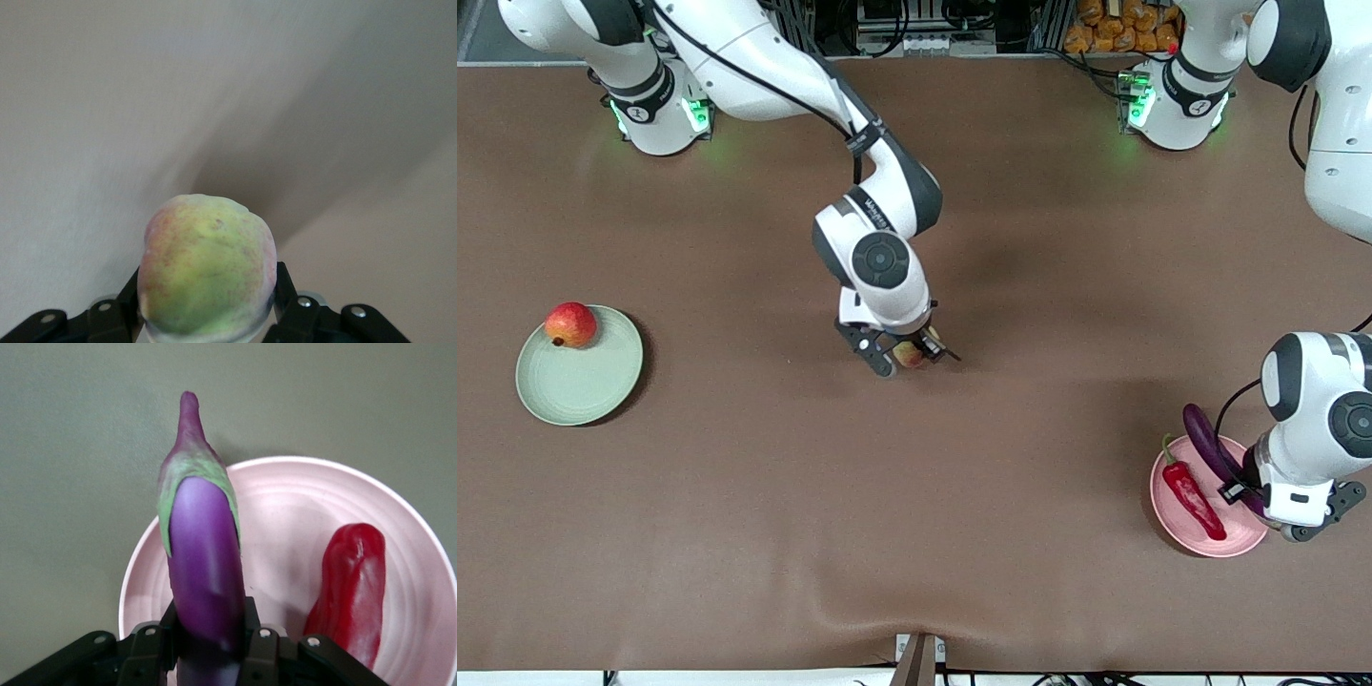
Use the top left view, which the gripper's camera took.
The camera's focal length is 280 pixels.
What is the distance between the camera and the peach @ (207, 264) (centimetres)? 11.7 cm.
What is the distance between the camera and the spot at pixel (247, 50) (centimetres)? 17.0 cm.
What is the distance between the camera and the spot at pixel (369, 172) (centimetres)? 19.2 cm.
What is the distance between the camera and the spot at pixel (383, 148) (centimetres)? 18.8 cm.
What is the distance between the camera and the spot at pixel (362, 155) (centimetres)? 18.9 cm.
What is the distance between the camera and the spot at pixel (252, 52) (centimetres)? 17.1 cm.
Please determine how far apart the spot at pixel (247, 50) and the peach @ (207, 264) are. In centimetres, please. 12.8 cm.
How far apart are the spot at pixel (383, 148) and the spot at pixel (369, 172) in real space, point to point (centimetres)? 1.8 cm.
